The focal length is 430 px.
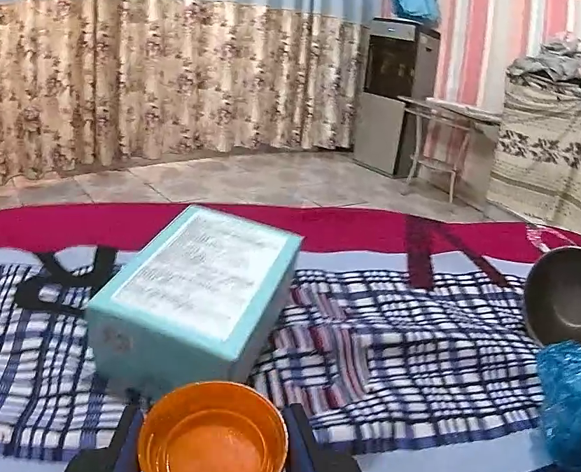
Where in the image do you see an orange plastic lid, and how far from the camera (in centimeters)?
[213,449], 9.9 centimeters

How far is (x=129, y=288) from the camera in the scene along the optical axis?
0.584 ft

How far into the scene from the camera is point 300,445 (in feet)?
0.299

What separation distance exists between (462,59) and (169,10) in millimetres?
1766

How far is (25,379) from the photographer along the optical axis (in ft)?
0.547

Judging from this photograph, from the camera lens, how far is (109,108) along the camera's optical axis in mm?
1997

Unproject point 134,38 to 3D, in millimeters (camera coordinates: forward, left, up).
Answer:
(1928, 728, 1031)

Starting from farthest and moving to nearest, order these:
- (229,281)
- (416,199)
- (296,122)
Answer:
(296,122), (416,199), (229,281)

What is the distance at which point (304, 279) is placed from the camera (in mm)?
280

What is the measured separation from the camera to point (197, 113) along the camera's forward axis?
7.706ft

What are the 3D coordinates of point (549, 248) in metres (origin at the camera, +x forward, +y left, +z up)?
(0.396, -0.273, 0.000)

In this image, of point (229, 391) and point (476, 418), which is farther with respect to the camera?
point (476, 418)

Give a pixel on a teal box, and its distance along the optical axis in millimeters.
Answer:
(194, 303), 178 millimeters

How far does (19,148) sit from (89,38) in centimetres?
63.2

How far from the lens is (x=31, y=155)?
5.953ft

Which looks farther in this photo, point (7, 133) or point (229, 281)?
point (7, 133)

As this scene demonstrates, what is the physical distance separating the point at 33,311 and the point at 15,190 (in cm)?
197.2

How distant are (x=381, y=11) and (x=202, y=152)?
1.655 metres

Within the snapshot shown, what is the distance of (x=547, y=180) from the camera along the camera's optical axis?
1764 millimetres
